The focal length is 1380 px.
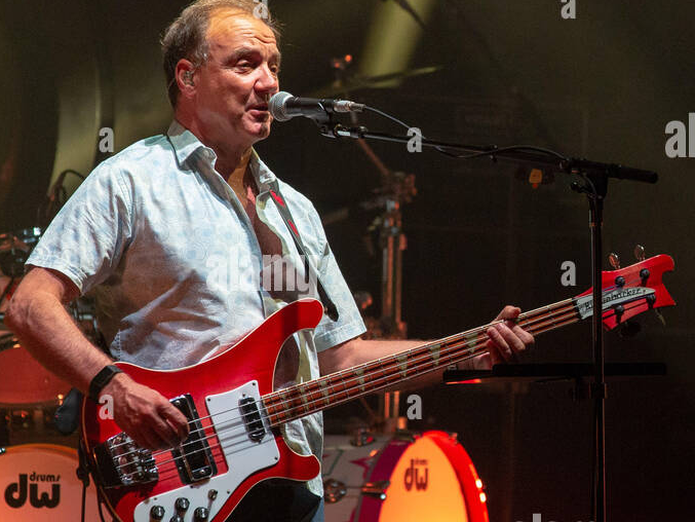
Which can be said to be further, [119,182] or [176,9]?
[176,9]

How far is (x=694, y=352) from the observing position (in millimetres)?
5859

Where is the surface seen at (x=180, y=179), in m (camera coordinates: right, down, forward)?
(-0.39, -0.19, 3.19)

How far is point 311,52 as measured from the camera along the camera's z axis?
5.80 m

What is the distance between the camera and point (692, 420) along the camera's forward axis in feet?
19.1

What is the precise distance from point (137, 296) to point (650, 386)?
3.28 meters

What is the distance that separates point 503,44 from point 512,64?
0.30 ft

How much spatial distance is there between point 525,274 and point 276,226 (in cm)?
273

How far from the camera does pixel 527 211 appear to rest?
593 centimetres

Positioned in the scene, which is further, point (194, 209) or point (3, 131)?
point (3, 131)

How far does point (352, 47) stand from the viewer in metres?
5.83

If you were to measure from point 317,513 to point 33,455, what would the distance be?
1.77 m

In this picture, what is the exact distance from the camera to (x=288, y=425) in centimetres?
310

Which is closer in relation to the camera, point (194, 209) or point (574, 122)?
point (194, 209)

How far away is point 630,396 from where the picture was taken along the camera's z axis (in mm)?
5819

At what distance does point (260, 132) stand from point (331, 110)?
25 centimetres

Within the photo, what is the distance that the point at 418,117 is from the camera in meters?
5.65

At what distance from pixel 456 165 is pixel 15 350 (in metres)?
2.21

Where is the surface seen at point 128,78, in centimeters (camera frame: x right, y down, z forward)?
(-90, -75, 567)

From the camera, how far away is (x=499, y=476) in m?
5.84

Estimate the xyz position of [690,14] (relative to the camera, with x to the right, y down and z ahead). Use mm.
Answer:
(1427, -1024, 5921)
